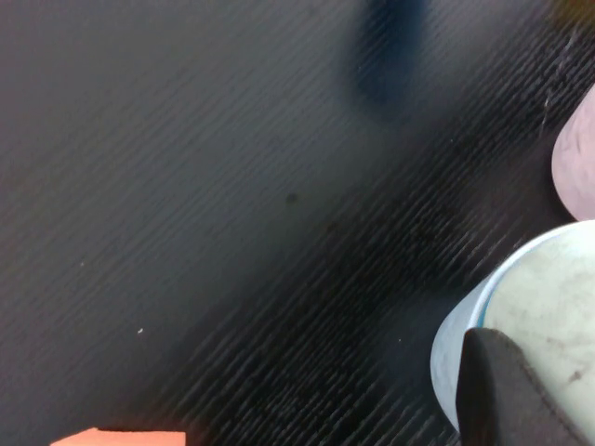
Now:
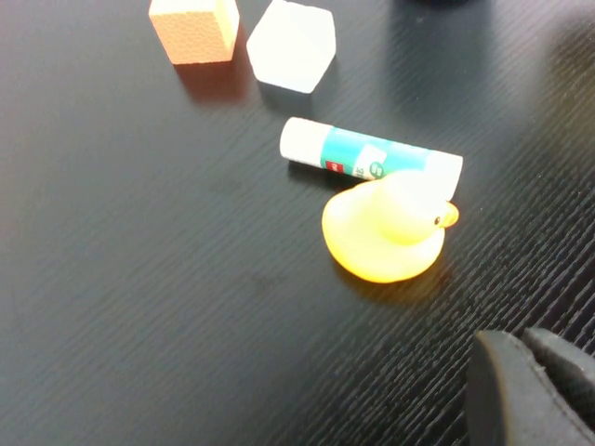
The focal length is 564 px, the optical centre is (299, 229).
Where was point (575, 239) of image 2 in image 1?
out of view
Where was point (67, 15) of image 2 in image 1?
out of view
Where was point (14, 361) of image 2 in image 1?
out of view
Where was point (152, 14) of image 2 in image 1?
out of view
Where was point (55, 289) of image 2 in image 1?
out of view
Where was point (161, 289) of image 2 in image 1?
out of view
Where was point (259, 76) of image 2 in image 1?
out of view
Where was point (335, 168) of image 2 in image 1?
out of view
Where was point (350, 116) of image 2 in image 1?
out of view
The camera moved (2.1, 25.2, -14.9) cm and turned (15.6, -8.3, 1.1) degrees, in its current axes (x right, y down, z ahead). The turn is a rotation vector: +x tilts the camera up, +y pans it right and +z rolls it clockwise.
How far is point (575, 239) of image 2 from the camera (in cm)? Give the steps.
Match in image 1: out of view, so can't triangulate
Estimated depth ≈ 23.1 cm
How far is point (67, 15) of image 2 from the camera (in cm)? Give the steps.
Match in image 1: out of view, so can't triangulate
Estimated depth ≈ 36.4 cm
